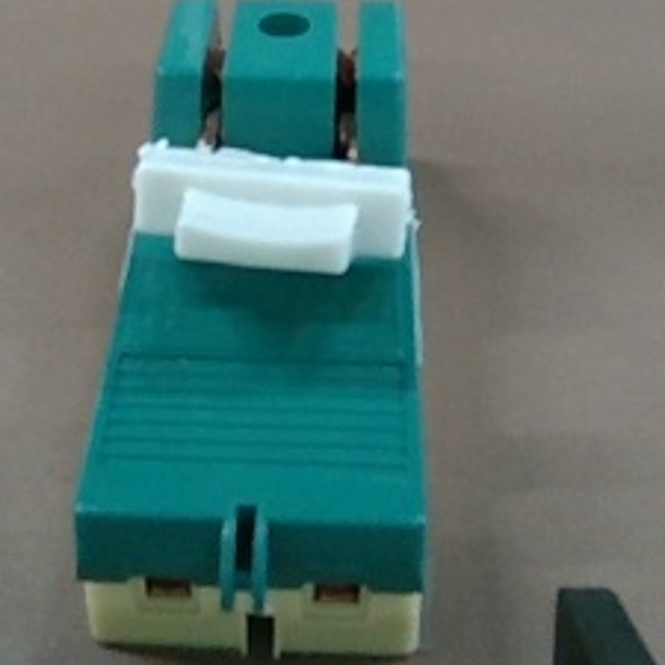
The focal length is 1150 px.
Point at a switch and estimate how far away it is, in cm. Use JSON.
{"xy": [255, 391], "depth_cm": 15.1}
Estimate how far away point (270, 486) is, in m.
0.140
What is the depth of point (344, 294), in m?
0.165
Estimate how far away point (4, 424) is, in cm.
18.7
